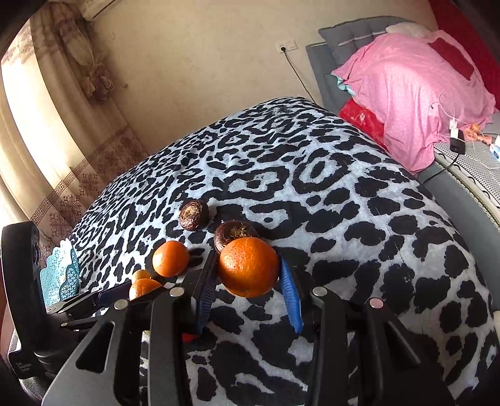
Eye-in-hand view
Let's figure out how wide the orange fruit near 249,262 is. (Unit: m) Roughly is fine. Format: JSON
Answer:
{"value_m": 0.04}
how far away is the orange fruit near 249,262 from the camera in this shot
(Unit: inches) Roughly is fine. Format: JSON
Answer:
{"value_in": 4}
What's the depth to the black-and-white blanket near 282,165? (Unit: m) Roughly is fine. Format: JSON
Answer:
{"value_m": 0.25}
